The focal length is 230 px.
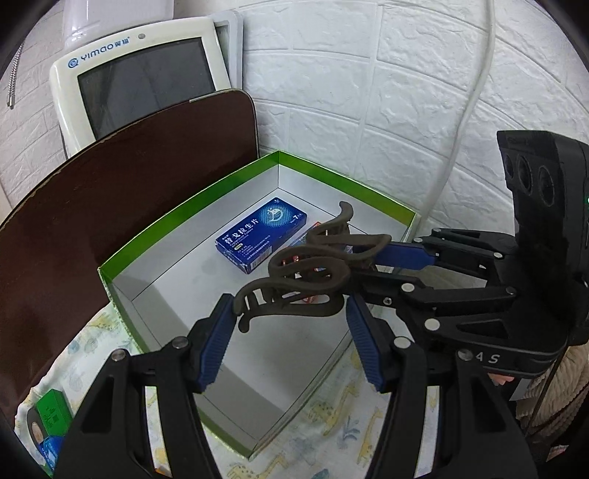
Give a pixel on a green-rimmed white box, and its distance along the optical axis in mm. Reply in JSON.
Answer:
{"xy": [183, 205], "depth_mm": 218}

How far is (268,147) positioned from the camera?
1.025 feet

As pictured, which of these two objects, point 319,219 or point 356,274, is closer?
point 356,274

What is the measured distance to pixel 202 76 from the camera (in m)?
0.21

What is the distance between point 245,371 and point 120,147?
22.7 cm

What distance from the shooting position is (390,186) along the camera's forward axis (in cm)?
24.2

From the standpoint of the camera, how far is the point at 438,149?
180 mm

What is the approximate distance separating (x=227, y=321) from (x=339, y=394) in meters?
0.14

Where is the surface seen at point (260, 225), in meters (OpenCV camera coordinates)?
(-0.042, -0.019, 0.269)

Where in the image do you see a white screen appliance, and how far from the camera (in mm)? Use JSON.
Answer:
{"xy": [140, 77], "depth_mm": 146}

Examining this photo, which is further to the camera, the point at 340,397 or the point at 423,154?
the point at 423,154

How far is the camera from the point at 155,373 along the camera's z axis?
5.3 cm

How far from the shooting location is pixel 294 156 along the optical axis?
292mm

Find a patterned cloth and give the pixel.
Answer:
(331, 434)

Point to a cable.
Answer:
(468, 109)

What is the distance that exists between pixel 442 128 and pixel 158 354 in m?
0.26

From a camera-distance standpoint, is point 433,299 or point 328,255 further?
point 328,255

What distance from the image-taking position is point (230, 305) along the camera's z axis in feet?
0.34

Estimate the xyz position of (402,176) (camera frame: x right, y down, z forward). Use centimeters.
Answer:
(12.0, -7.2, 22.4)

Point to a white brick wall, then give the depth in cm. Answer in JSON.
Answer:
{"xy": [368, 92], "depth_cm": 18.6}

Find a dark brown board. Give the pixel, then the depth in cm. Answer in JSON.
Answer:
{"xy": [109, 205], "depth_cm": 15.2}

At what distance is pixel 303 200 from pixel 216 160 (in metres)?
0.14

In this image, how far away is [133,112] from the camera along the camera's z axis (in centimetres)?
16.0
